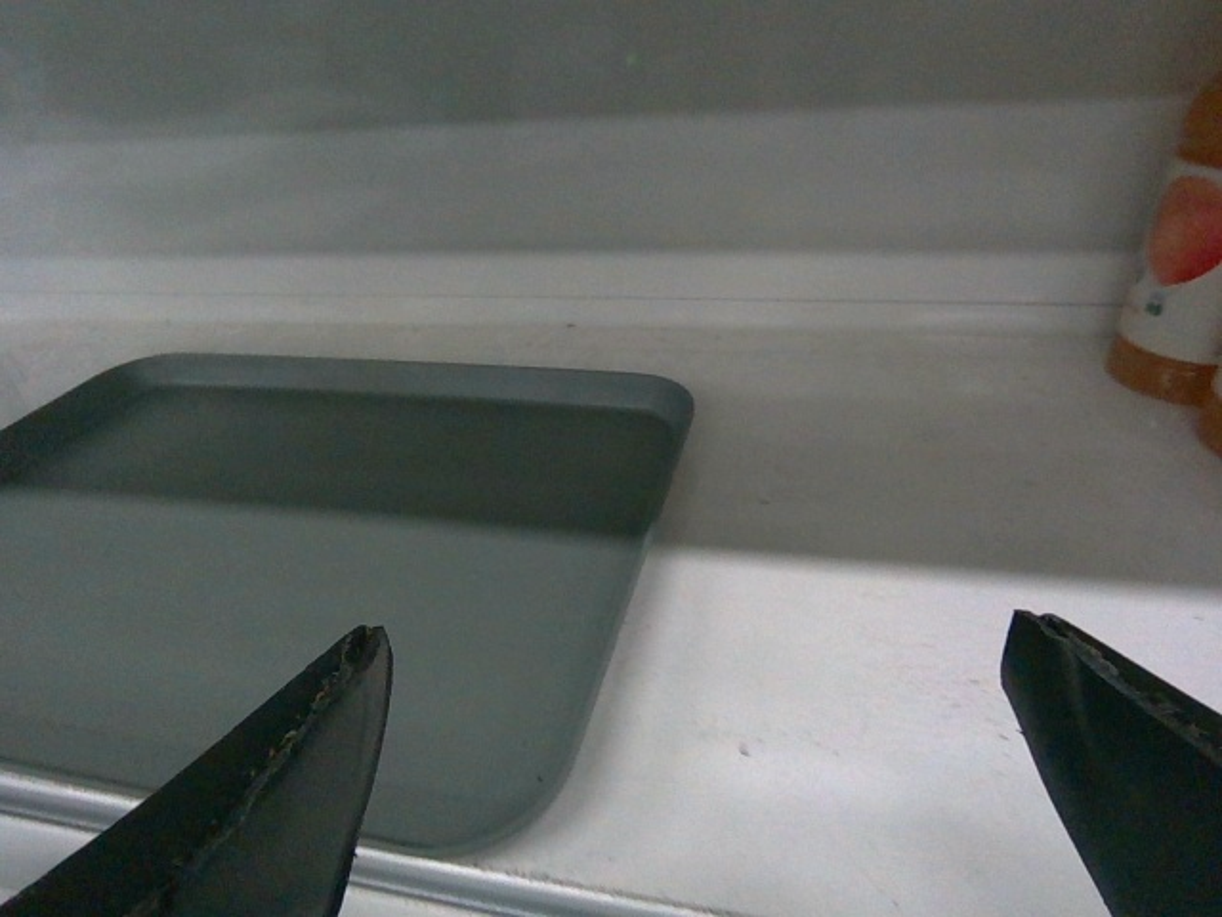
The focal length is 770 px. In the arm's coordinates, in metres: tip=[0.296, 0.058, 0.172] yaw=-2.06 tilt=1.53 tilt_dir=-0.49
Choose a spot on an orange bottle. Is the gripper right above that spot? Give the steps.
Orange bottle: at (1171, 266)
Spot straight below the gripper: below the picture
Offset right in the picture: about 0.233 m
Offset up in the picture: about 0.270 m
Picture right, in the arm's axes = (cos(yaw), sin(yaw)) = (cos(-2.06), sin(-2.06)) = (-0.470, -0.883)
Picture up, in the arm's axes = (-sin(yaw), cos(yaw)) = (0.883, -0.470)
Move = offset right * picture right + offset up * picture up = 0.233 * (-0.470, -0.883) + 0.270 * (0.883, -0.470) = (0.129, -0.333) m
Target = tip + move = (0.296, 0.058) + (0.129, -0.333) = (0.425, -0.275) m
Distance to move = sqrt(0.129^2 + (-0.333)^2) = 0.357 m
Lined up (within 0.02 m)? 0.357 >= 0.02, so no
